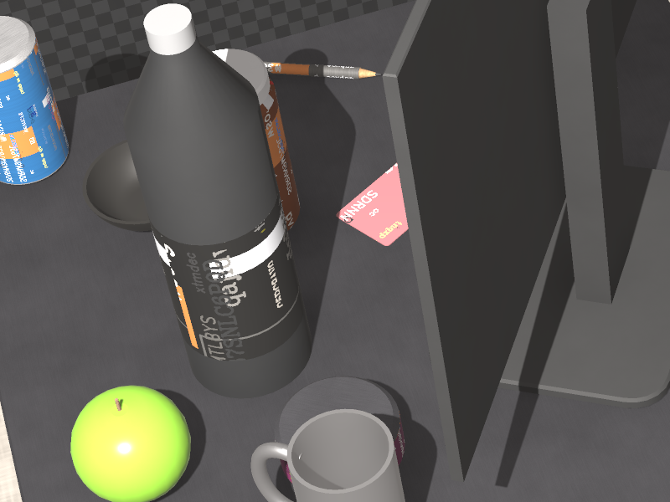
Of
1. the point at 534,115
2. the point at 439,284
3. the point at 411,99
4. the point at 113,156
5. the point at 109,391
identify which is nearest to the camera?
the point at 411,99

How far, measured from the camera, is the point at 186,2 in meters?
2.297

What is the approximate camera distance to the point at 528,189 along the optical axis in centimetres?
151.2

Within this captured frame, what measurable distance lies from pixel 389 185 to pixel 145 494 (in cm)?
34.0

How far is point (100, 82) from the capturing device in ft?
7.664

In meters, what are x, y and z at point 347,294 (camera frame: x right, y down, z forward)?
(0.009, 0.032, 1.728)

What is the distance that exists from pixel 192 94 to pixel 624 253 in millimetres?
366

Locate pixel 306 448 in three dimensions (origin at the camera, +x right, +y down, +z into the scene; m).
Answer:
(-0.018, 0.125, 1.522)

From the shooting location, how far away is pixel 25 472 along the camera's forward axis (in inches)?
65.16

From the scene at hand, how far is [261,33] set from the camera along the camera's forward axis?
2.346 m

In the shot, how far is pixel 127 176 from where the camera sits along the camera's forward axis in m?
1.833

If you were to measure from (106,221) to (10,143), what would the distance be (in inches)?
4.13

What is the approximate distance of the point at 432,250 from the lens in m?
1.326

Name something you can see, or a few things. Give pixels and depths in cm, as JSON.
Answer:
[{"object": "bottle", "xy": [216, 213], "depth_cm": 154.3}]

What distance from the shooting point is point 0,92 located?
70.15 inches

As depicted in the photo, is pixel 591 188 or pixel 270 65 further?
pixel 270 65
